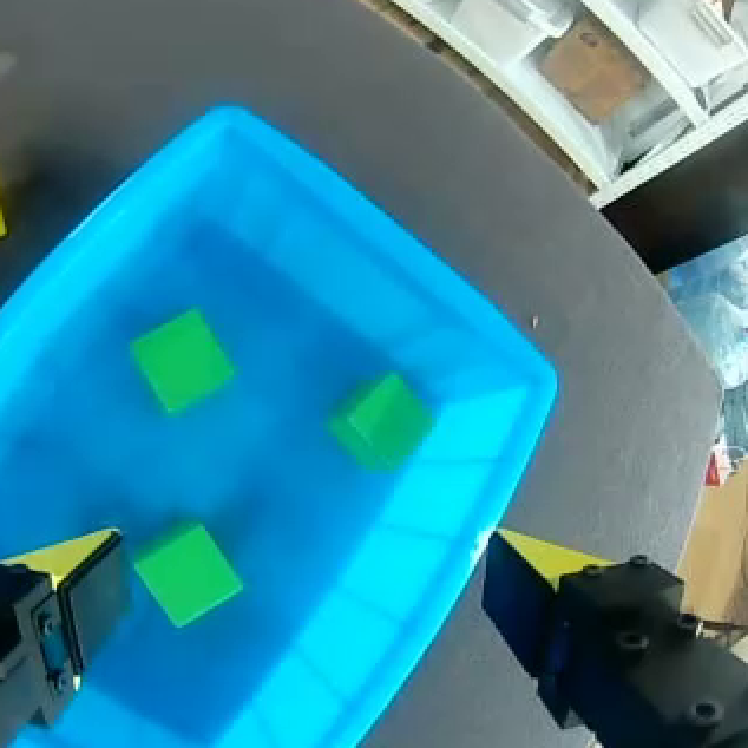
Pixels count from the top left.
To fit around the green cube @ (185, 357), the fingers should spread 29 mm.
